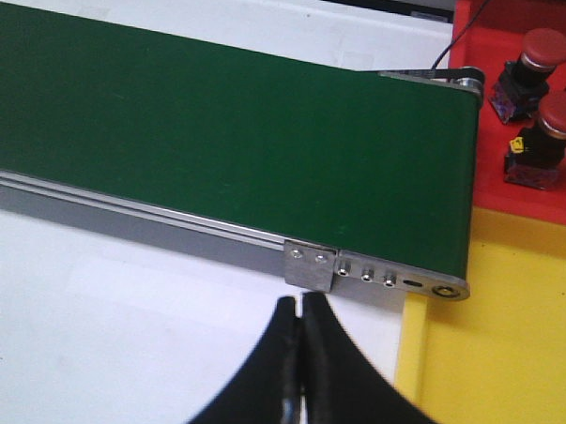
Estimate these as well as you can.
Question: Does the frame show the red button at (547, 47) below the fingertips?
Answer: no

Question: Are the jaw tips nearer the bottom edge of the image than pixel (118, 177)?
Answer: yes

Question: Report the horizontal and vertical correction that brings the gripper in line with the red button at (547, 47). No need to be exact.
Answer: right: 19 cm, then up: 6 cm

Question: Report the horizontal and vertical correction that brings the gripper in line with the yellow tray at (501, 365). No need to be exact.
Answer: right: 13 cm, then down: 14 cm

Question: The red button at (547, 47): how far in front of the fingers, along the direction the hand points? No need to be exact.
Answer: approx. 28 cm

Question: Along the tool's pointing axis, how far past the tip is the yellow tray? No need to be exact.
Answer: approx. 16 cm

